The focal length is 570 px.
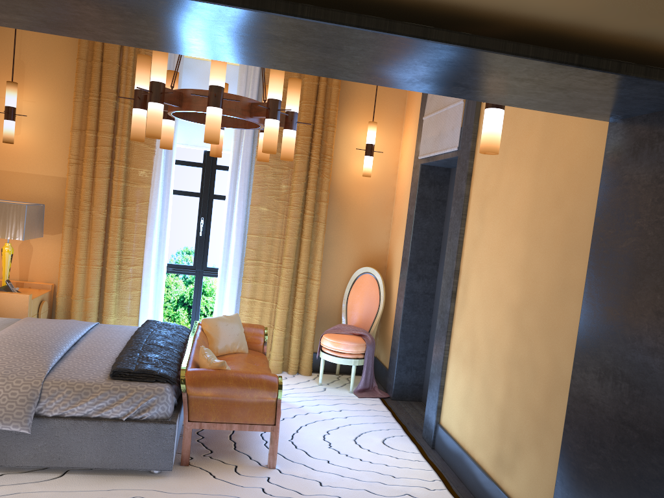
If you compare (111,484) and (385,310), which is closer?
(111,484)

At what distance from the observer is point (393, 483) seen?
11.7ft

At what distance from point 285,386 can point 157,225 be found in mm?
1932

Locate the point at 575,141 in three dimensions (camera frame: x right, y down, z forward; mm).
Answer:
(1218, -600, 2876)

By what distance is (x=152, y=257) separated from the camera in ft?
17.8

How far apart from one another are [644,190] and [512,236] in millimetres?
1379

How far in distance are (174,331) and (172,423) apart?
125 centimetres

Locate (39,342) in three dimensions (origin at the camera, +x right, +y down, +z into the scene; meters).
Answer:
(-1.87, 0.52, 3.67)

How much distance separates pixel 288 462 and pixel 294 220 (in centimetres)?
249

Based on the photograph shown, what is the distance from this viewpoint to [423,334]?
5.27 meters

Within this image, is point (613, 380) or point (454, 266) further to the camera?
point (454, 266)

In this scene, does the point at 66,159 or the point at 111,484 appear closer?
the point at 111,484

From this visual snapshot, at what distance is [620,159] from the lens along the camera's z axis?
7.18 feet

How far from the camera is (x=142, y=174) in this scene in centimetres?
533

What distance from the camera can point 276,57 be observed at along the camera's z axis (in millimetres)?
1868

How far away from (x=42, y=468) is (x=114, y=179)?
278 cm

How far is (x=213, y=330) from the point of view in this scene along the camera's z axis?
464 centimetres

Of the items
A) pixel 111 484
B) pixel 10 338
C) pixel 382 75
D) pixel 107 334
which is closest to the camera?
pixel 382 75

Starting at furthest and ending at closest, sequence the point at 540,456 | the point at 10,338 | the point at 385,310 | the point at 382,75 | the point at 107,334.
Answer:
the point at 385,310 > the point at 107,334 > the point at 10,338 > the point at 540,456 > the point at 382,75

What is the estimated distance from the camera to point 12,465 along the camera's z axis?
125 inches

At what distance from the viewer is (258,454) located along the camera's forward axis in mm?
3783

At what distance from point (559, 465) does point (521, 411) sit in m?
0.75

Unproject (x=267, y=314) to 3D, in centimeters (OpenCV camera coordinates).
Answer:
(-64, 53, 568)
